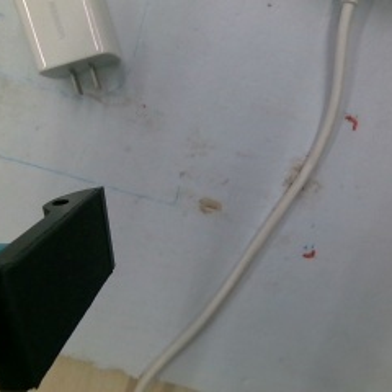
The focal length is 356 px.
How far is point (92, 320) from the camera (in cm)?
26.1
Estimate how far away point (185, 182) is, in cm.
24.6
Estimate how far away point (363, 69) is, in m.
0.235
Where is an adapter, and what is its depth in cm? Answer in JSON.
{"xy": [67, 36], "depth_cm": 20.4}
